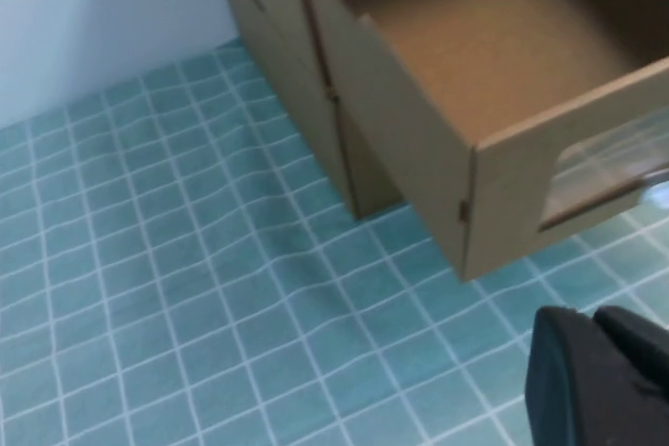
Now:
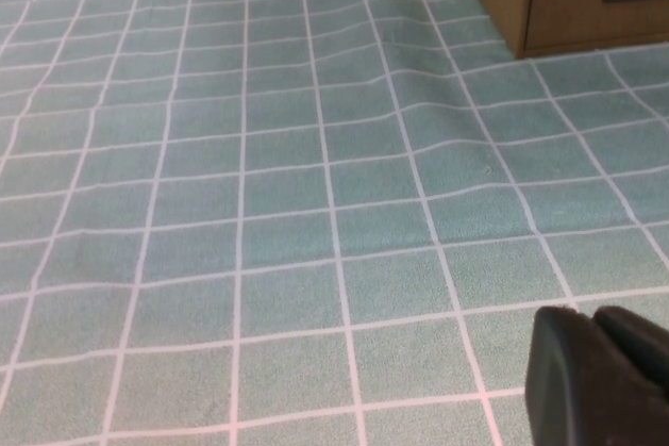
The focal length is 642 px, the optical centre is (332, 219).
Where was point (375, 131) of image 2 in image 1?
[273, 321]
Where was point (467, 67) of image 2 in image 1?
[323, 239]
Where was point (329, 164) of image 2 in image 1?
[248, 362]
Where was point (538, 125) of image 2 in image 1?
[383, 287]
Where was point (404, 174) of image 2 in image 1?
[303, 358]
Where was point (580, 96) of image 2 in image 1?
[406, 251]
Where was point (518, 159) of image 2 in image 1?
[376, 323]
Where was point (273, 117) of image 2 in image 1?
[194, 326]
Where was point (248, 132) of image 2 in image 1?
[180, 347]
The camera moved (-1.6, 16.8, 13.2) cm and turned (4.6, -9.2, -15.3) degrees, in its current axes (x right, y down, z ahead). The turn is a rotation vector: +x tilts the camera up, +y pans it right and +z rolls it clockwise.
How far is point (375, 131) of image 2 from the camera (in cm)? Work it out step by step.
In image 1: (273, 321)
Lens distortion: small
Without the rotation = (273, 321) rotated by (-4.6, 9.2, 15.3) degrees = (343, 368)
Shift in y = 368 - 131 = 237 px
Pixels from centre = 368 - 219 = 149 px
Depth = (focal length * move down - pixels from centre * move ahead) / shift = (642 * 16.8 - 149 * 13.2) / 237 = (10785.6 - 1966.8) / 237 = 8818.8 / 237 = 37.2 cm
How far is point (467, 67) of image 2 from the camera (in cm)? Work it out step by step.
In image 1: (323, 239)
Lens distortion: small
Without the rotation = (323, 239) rotated by (-4.6, 9.2, 15.3) degrees = (414, 301)
Shift in y = 301 - 67 = 234 px
Pixels from centre = 301 - 219 = 82 px
Depth = (focal length * move down - pixels from centre * move ahead) / shift = (642 * 16.8 - 82 * 13.2) / 234 = (10785.6 - 1082.4) / 234 = 9703.2 / 234 = 41.5 cm
